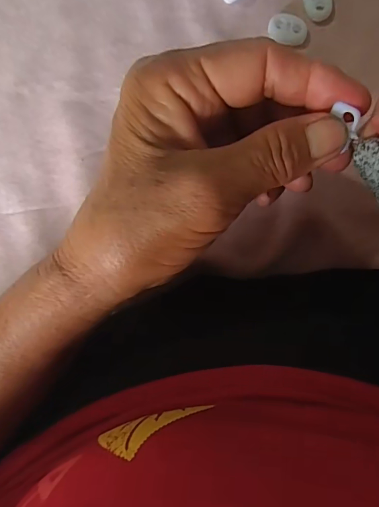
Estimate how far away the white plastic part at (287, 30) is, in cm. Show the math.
Opposite edges: (267, 30), (308, 30)
Real size ≈ 2.4 cm
Size in the image = 308 - 267 = 41 px
Focal length ≈ 410 px
Distance = focal length · real size / size in the image = 410 · 2.4 / 41 = 24.0 cm
